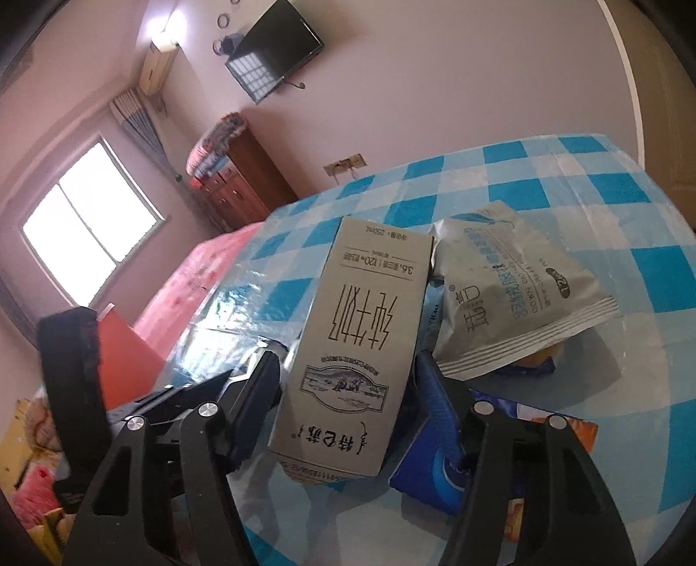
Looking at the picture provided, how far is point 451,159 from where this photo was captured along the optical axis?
1.067 ft

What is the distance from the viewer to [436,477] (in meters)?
0.083

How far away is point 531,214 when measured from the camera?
0.185 meters

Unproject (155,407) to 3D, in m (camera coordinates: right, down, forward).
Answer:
(-0.139, 0.085, 0.138)

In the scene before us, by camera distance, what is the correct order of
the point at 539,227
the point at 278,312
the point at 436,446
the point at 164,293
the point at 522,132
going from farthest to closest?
1. the point at 164,293
2. the point at 522,132
3. the point at 278,312
4. the point at 539,227
5. the point at 436,446

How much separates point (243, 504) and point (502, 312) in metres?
0.200

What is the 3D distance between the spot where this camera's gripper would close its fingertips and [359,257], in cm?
5.2

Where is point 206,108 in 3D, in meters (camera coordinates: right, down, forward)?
(-1.293, -1.608, 1.742)

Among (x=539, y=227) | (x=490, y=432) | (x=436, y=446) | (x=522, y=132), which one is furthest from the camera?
(x=522, y=132)

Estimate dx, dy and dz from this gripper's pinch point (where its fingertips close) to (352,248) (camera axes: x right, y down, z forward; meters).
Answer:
(0.000, -0.057, 0.006)

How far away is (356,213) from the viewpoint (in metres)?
0.338

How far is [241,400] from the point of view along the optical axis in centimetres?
8.0

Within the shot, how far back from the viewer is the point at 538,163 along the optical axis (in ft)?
0.739

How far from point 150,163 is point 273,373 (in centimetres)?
315.4

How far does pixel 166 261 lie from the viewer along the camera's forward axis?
2325mm

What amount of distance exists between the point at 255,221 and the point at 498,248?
2.391 meters

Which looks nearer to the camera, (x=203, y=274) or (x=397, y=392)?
(x=397, y=392)

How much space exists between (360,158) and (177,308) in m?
1.349

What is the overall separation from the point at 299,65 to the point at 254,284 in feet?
4.697

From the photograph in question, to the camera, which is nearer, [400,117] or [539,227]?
[539,227]

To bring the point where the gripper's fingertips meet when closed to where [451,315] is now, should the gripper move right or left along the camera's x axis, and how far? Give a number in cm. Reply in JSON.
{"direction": "right", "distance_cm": 4.5}

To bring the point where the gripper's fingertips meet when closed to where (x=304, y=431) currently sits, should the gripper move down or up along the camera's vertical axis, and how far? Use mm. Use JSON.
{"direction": "down", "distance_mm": 24}

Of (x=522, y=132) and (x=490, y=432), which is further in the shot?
(x=522, y=132)

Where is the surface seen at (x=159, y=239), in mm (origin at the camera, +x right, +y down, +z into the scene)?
(-1992, -505, 2248)

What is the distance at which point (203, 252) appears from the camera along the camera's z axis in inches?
53.16

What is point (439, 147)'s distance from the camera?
123.7 centimetres

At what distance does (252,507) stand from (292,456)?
89 millimetres
